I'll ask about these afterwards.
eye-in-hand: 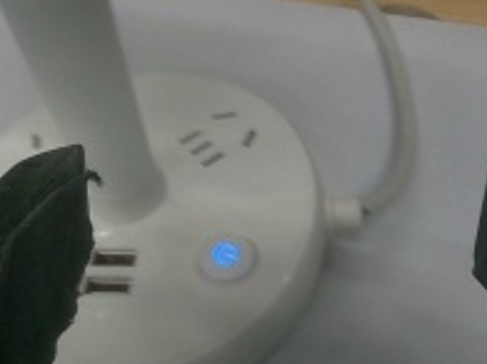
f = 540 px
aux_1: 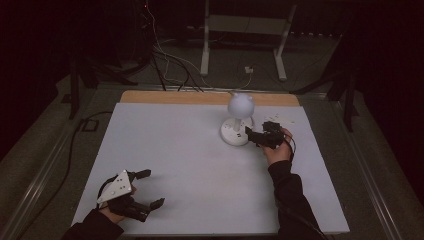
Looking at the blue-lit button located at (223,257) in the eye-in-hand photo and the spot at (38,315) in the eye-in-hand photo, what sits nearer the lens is the spot at (38,315) in the eye-in-hand photo.
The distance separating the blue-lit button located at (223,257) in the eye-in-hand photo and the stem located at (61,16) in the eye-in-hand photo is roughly 76 mm.
